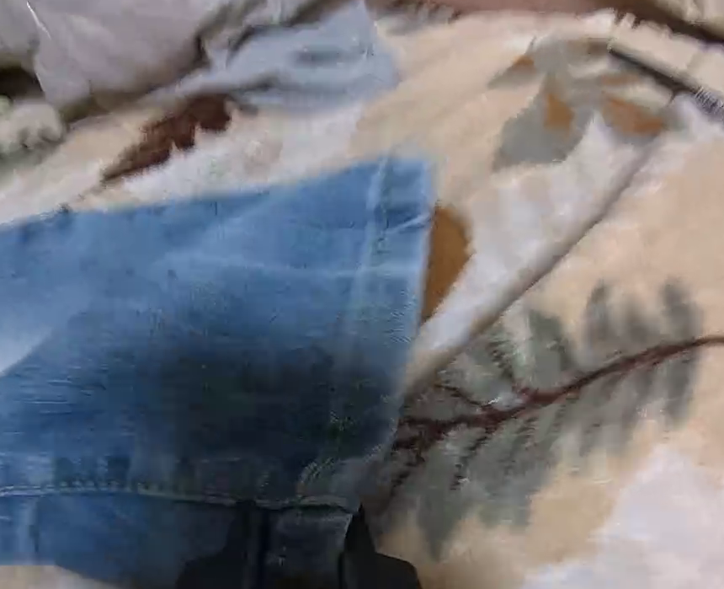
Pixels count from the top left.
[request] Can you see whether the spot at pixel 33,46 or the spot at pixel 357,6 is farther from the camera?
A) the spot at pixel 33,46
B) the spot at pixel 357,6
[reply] B
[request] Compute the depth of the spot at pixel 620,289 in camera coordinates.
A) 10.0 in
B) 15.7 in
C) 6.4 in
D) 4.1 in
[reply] C
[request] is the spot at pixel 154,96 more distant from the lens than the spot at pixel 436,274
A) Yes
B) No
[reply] A
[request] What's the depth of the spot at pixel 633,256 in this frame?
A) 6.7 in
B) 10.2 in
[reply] A
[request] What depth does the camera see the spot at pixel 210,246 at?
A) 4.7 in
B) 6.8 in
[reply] B
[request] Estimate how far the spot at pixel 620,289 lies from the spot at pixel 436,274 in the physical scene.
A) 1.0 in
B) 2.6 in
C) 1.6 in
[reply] B
